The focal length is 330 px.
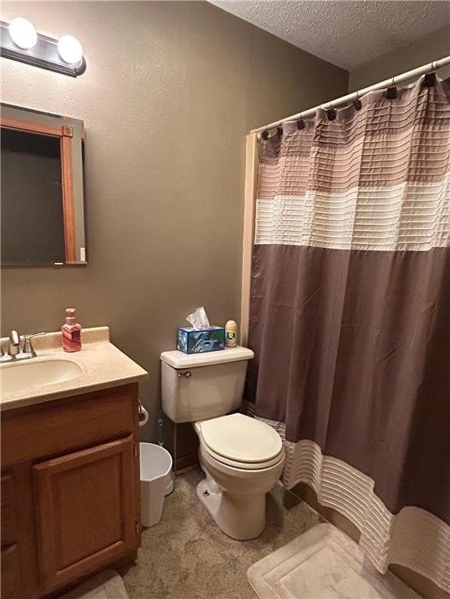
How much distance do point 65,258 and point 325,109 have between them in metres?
1.29

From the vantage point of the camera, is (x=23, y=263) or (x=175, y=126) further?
(x=175, y=126)

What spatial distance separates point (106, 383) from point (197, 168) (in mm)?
1164

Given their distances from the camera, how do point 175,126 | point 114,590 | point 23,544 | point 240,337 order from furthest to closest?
1. point 240,337
2. point 175,126
3. point 114,590
4. point 23,544

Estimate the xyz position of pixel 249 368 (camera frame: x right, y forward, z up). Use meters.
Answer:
(0.14, 1.94, -0.40)

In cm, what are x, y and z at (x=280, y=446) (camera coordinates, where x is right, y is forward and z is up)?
(24, 144, -63)

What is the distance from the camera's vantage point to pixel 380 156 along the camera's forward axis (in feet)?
4.20

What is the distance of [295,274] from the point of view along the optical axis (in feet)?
5.41

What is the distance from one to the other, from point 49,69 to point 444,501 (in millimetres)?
2127

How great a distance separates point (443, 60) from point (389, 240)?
0.59 metres

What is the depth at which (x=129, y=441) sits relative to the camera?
121 centimetres

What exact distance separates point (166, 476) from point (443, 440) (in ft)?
3.73

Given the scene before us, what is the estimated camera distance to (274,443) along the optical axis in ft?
4.77

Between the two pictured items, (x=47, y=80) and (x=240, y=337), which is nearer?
(x=47, y=80)

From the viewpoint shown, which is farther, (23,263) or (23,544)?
(23,263)

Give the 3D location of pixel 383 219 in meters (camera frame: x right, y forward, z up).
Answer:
(0.61, 1.28, 0.31)

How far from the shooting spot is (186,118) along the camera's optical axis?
165 centimetres

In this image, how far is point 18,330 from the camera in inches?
53.6

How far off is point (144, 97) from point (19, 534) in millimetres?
1740

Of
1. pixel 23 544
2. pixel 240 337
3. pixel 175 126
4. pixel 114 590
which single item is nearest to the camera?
pixel 23 544

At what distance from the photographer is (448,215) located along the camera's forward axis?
3.53 feet

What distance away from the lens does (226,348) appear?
72.4 inches

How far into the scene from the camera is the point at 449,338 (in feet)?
3.66
